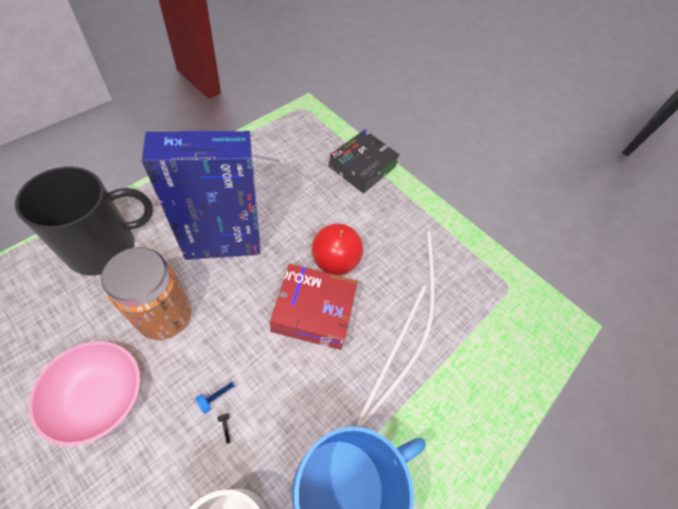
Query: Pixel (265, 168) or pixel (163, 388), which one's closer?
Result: Of pixel (163, 388) and pixel (265, 168), the shallower in depth is pixel (163, 388).
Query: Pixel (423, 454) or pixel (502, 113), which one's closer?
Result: Of pixel (502, 113) and pixel (423, 454), the shallower in depth is pixel (423, 454).
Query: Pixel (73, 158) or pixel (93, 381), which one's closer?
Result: Of pixel (93, 381) and pixel (73, 158), the shallower in depth is pixel (93, 381).
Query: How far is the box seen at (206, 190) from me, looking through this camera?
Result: The box seen at (206, 190) is at a depth of 15.1 in.
